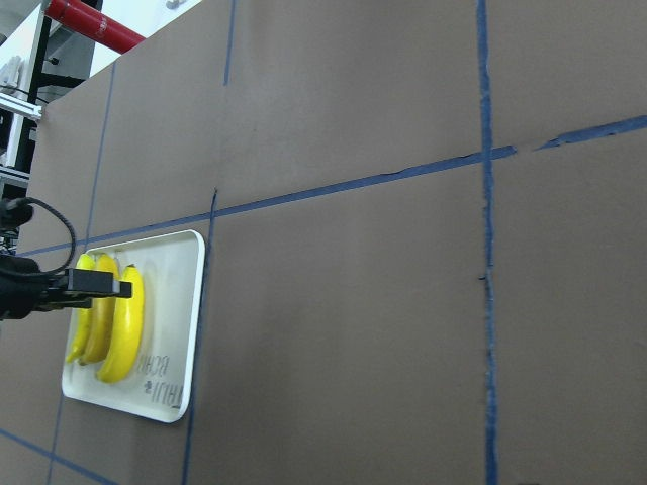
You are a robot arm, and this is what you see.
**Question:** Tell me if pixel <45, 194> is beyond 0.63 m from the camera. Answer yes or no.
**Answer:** Yes

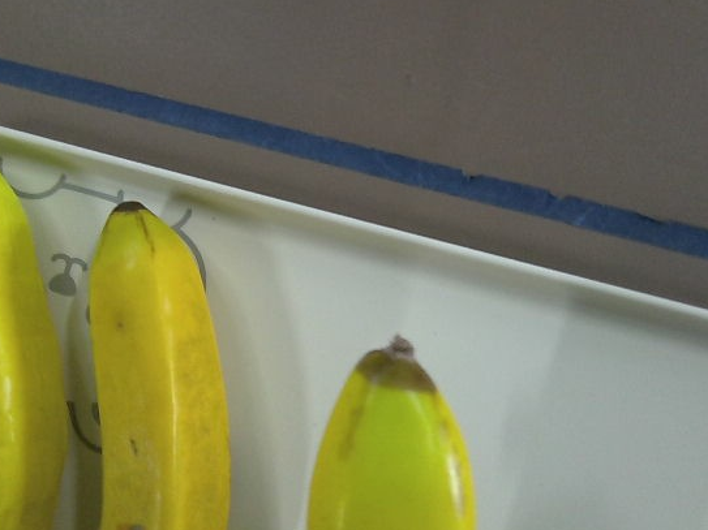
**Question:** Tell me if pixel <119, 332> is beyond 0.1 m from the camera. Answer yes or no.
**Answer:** Yes

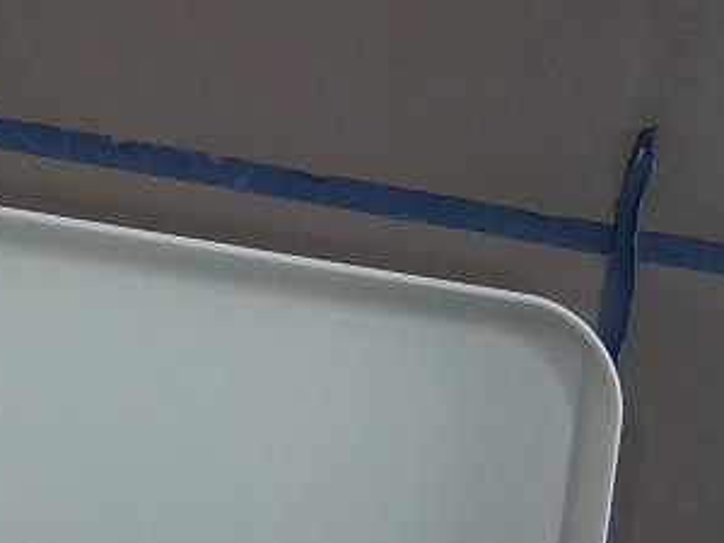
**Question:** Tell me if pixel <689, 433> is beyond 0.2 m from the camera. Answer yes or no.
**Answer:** Yes

